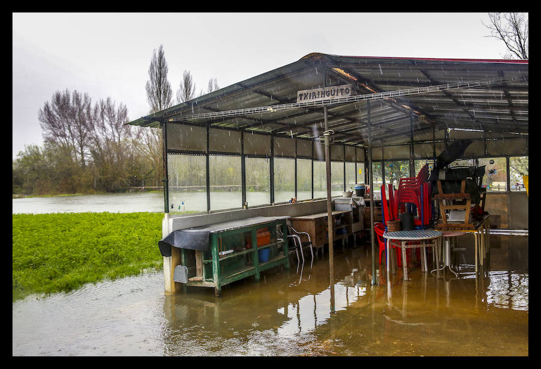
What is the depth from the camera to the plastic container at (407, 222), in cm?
646.9
